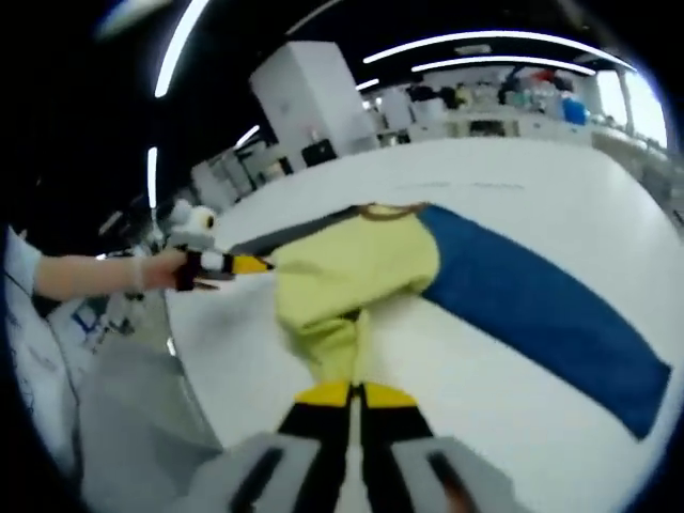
**How far is point (459, 283) from where the picture was taken in centimeters? Just the number.**
21.8

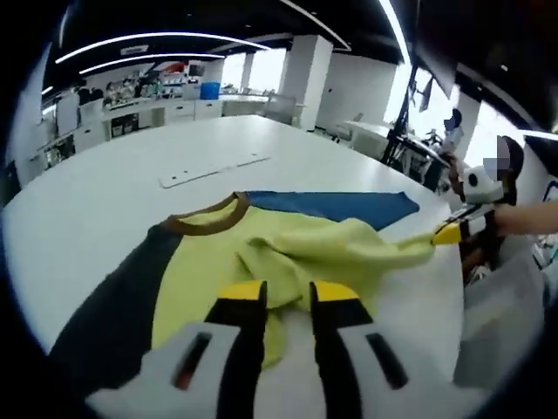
**How far is point (260, 209) from where the picture was taken in centimeters? Just the number.**
30.1

